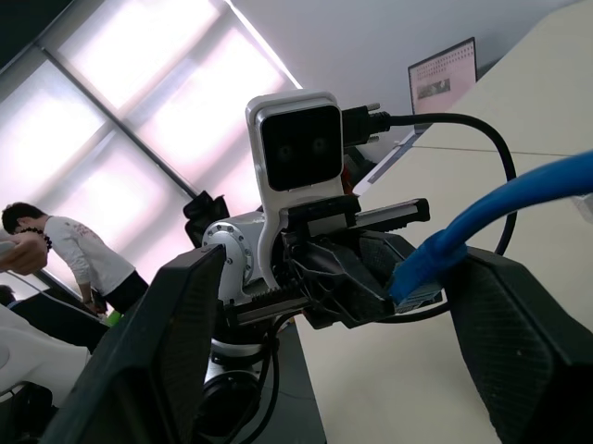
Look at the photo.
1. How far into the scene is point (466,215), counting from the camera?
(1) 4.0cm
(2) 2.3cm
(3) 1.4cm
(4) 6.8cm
(4)
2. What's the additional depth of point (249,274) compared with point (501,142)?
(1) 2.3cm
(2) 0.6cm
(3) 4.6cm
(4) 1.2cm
(3)
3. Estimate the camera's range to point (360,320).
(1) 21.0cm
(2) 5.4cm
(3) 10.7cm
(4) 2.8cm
(3)
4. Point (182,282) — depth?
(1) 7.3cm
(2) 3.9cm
(1)
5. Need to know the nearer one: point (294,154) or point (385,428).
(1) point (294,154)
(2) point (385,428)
(1)
